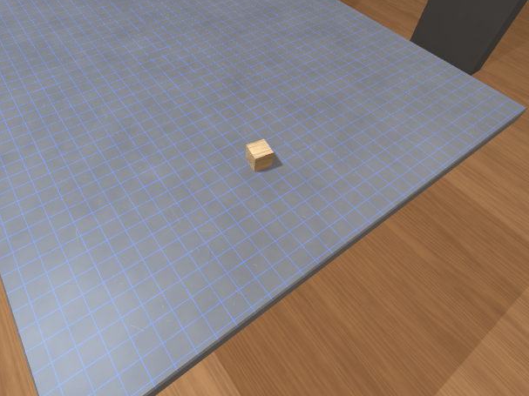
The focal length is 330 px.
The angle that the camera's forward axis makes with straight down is 35°.
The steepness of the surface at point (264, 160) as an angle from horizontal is 89°.
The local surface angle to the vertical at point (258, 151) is 90°.
